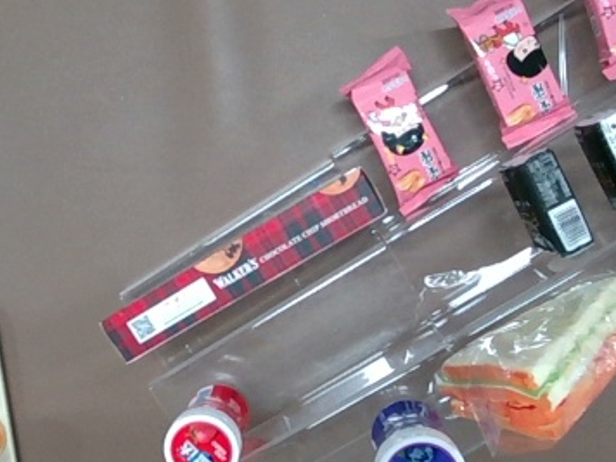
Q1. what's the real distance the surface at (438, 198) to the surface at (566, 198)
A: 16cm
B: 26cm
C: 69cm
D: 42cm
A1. A

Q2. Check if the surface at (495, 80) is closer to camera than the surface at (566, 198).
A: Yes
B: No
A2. B

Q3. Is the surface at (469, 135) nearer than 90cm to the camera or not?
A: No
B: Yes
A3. B

